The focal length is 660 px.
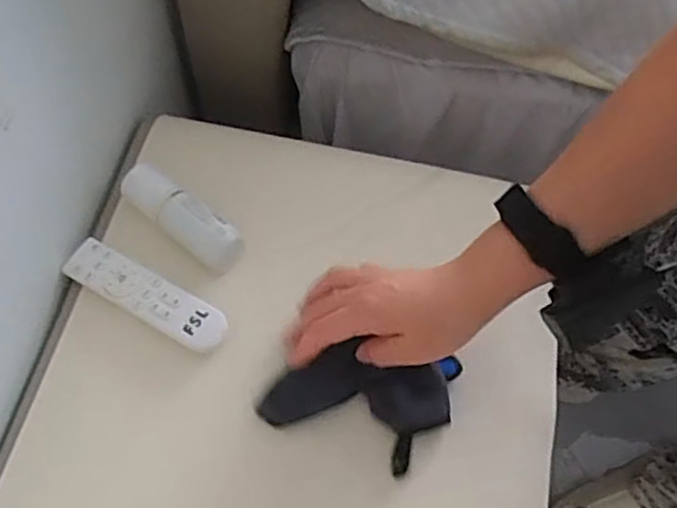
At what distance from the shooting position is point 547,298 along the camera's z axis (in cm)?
45.1

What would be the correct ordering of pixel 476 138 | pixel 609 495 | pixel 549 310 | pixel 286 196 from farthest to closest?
1. pixel 609 495
2. pixel 476 138
3. pixel 286 196
4. pixel 549 310

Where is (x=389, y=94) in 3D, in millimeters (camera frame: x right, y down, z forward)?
(52, -164, 676)

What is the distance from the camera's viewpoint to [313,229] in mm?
639

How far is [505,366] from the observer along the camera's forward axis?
51.8 centimetres

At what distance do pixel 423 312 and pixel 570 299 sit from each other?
0.308 feet

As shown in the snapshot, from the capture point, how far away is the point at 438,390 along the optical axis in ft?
1.659

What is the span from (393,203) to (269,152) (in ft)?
0.429

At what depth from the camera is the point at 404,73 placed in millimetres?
662

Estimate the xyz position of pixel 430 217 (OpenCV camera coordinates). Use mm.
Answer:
(87, -35, 632)

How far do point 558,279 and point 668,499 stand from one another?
2.062ft

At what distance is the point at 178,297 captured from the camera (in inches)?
20.71

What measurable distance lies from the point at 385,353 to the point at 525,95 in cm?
33.5

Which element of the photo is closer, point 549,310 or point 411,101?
point 549,310

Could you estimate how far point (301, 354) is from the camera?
479mm

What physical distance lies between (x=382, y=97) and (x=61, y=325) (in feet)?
1.249

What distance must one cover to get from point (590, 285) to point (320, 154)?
30.8cm

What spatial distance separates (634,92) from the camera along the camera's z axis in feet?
1.238

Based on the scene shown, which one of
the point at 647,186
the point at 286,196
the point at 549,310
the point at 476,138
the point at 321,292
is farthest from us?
the point at 476,138

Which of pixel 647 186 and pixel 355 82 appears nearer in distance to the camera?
pixel 647 186

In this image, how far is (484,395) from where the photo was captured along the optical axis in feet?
1.701

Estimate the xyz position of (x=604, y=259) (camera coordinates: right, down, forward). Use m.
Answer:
(0.168, 0.003, 0.422)

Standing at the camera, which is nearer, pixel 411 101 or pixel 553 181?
pixel 553 181
